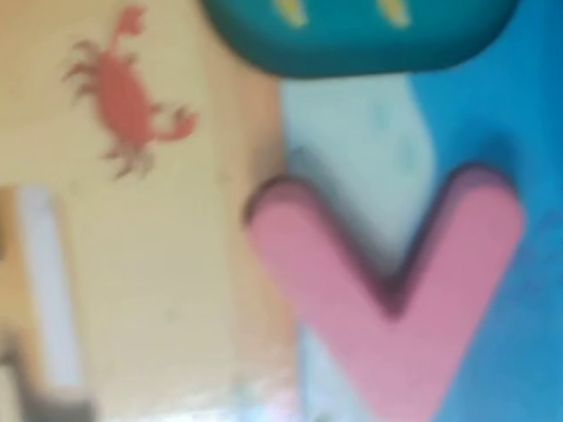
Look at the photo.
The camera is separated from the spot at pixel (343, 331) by 0.140 m.
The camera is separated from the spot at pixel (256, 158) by 0.135 m.
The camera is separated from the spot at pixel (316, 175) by 0.136 m.
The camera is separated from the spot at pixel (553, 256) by 0.127 m.
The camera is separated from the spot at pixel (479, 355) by 0.132 m.
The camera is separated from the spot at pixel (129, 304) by 0.143 m.
